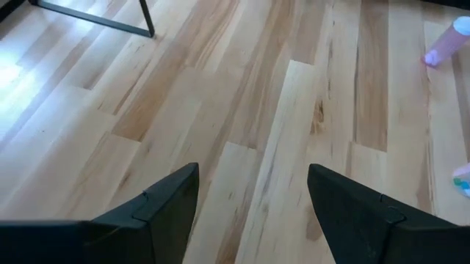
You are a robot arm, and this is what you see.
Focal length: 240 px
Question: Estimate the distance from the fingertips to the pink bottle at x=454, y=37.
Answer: The pink bottle at x=454, y=37 is 34.7 cm away.

